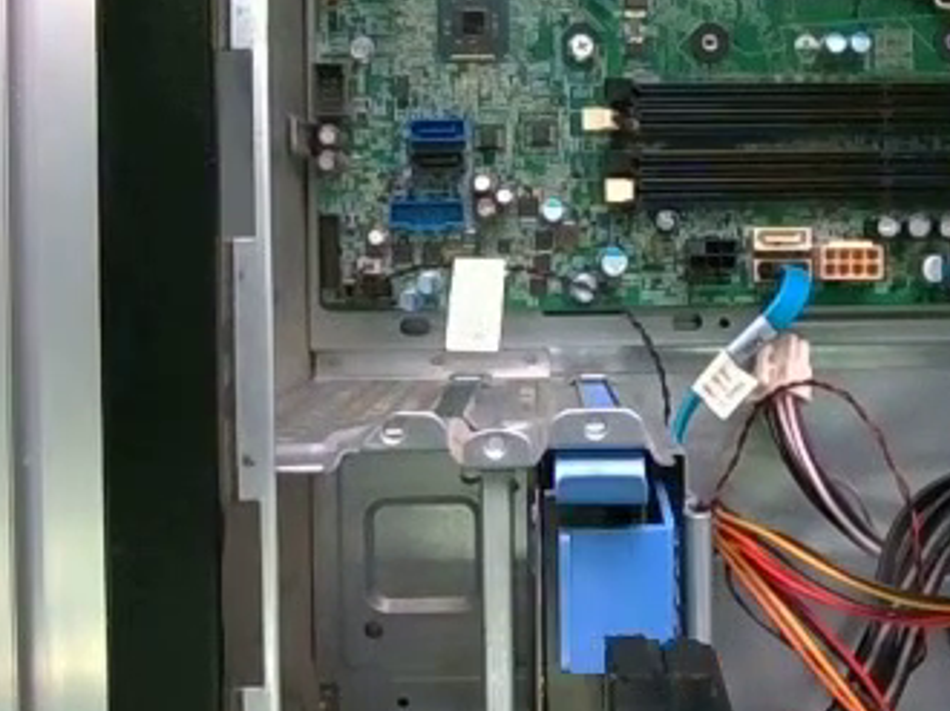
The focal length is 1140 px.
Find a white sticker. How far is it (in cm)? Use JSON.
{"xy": [473, 306], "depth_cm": 28.4}
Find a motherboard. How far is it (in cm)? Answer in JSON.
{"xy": [640, 56], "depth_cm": 34.3}
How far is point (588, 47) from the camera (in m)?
0.340
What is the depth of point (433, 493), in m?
0.358
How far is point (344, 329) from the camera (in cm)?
34.3
